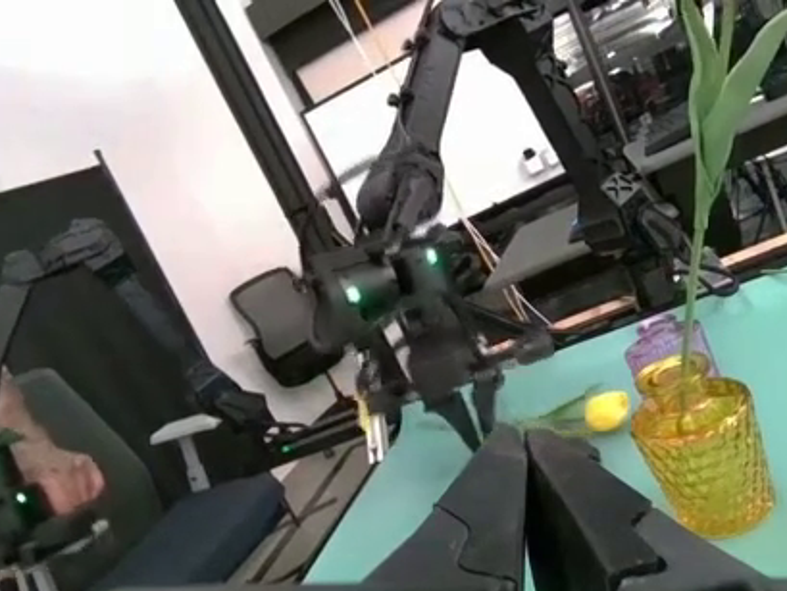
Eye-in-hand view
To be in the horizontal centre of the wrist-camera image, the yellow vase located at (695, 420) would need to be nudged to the left.
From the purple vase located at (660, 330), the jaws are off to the left as seen in the photo.
